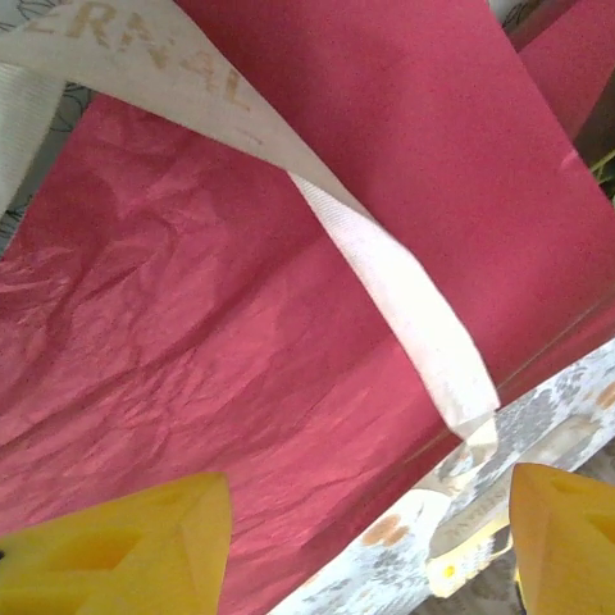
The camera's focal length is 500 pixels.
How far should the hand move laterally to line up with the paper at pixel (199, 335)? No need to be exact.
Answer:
left: 5 cm
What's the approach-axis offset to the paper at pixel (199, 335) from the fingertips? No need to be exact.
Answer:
6 cm
